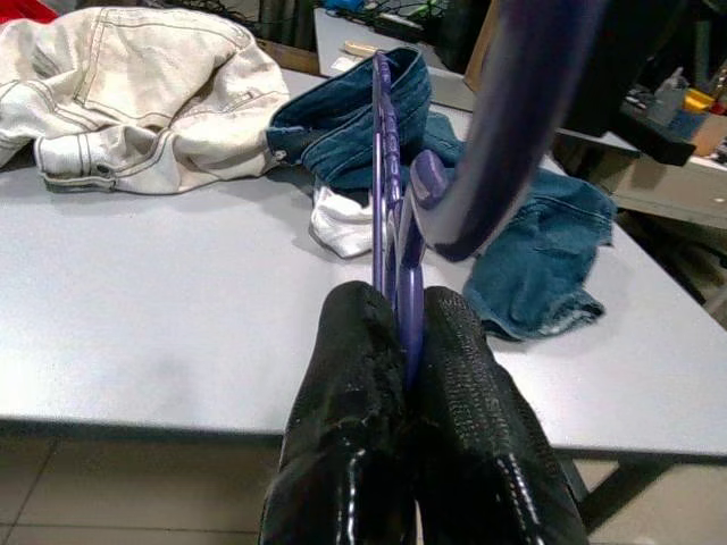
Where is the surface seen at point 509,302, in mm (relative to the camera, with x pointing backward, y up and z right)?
(-360, -26, 115)

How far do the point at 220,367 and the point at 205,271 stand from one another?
3.41 inches

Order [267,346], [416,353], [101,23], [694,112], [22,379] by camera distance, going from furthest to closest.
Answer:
[694,112] → [101,23] → [267,346] → [22,379] → [416,353]

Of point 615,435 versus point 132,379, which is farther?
point 615,435

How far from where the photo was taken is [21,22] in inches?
15.94

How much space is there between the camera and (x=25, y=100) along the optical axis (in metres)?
0.345

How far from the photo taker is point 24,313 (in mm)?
256

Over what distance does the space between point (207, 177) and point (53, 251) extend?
152mm

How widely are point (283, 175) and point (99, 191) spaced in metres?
0.169

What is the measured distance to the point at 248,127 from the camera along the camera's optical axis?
434mm

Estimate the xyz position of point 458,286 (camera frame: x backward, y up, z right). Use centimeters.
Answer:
(-39.2, -1.5, 8.2)

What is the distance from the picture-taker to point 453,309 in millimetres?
79

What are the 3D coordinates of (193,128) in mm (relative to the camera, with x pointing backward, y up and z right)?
(-408, 123, -148)

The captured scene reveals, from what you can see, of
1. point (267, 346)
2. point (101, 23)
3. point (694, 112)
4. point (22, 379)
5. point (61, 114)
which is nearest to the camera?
point (22, 379)

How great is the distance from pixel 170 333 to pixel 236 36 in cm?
35.0

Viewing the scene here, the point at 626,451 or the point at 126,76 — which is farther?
the point at 126,76

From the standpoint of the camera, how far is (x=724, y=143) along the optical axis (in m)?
1.103

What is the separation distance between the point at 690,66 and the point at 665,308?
34.43 inches

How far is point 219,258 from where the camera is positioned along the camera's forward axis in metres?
0.340

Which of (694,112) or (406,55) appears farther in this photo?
(694,112)

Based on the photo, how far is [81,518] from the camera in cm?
83.1

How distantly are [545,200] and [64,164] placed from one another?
1.380 ft

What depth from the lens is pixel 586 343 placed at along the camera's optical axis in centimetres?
38.0
